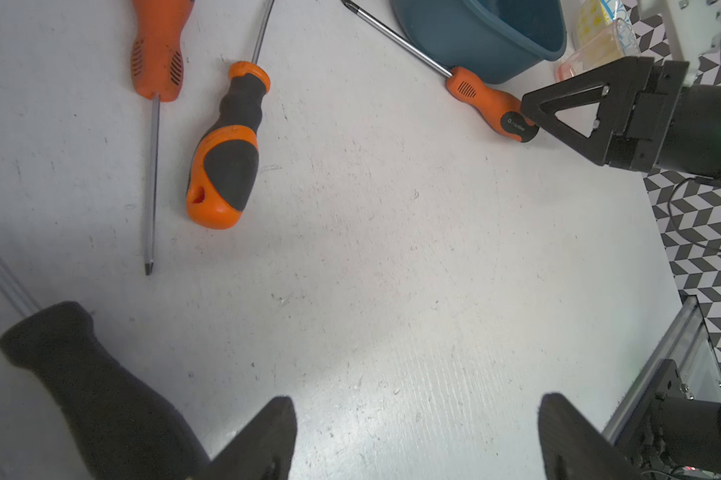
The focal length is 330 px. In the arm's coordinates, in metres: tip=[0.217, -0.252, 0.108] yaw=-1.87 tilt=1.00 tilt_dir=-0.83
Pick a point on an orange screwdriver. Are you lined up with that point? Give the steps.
Orange screwdriver: at (468, 90)
Where the gripper would land, going straight down: (283, 371)
Offset right in the image ≈ 0.129 m
Offset up in the image ≈ 0.198 m
Image right, in the arm's axes = (cos(yaw), sin(yaw)) = (cos(-1.87), sin(-1.87)) = (-0.295, -0.956)
Image up, in the arm's axes = (-sin(yaw), cos(yaw)) = (0.956, -0.295)
Move = offset right × image right + offset up × image up = 0.129 × (-0.295, -0.956) + 0.198 × (0.956, -0.295) = (0.151, -0.182) m
Target = tip + move = (0.217, -0.252) + (0.151, -0.182) = (0.368, -0.434) m
Length of the move = √(0.151² + (-0.182)²) = 0.236 m
Lined up (within 0.02 m)? 0.236 ≥ 0.02, so no
